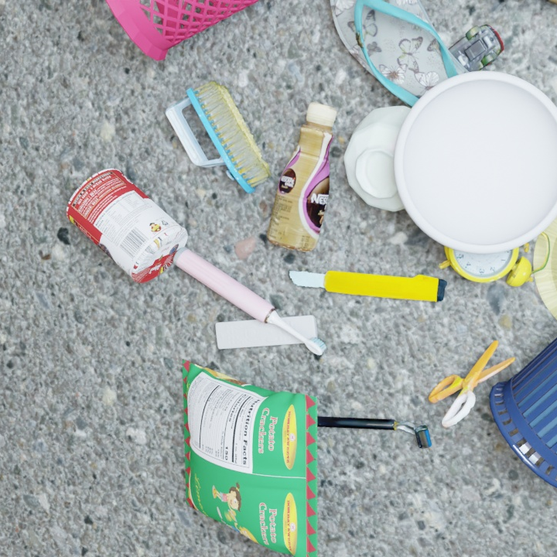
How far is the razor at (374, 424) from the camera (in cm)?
85.5
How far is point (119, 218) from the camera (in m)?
0.820
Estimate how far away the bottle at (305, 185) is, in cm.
81.7
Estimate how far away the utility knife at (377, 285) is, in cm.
83.6
